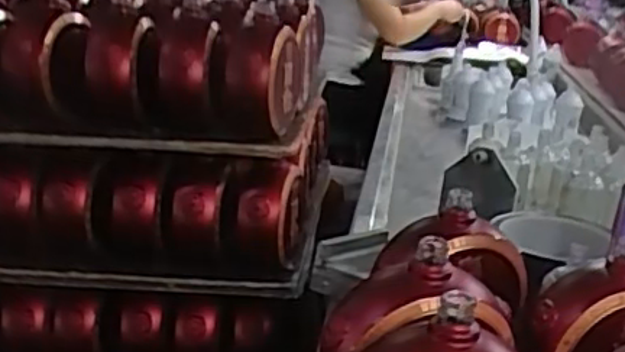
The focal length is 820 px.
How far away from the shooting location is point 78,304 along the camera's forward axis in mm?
1092

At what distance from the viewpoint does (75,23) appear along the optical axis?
1073 mm

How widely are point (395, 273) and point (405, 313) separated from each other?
4.7 cm

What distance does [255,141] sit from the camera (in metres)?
0.990

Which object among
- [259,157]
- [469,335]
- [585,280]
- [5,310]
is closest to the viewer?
[469,335]

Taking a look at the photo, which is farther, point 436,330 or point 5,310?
point 5,310

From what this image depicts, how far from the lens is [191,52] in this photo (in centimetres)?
99.9

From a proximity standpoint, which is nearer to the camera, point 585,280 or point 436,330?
point 436,330

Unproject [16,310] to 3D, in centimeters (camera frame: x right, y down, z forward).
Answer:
(-37.8, 17.5, 111.5)

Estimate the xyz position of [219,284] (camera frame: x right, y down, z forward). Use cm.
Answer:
(-11.4, 13.5, 103.9)

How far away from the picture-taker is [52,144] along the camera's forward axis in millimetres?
1013

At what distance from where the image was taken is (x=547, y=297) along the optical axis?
60.8 cm

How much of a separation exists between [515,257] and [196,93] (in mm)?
491

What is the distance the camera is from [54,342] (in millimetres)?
1143

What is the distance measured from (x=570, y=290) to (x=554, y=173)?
53.7 cm

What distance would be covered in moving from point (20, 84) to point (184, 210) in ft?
0.763

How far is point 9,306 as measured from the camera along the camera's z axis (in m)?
1.111

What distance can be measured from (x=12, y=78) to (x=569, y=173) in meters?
0.685

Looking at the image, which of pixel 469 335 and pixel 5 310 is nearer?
pixel 469 335

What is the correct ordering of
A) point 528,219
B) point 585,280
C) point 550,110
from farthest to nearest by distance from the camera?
1. point 550,110
2. point 528,219
3. point 585,280

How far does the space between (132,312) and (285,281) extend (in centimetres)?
20.5

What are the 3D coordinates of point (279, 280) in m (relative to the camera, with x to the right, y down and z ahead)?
(-0.040, 0.132, 1.049)

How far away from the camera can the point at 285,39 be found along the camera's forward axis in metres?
1.043
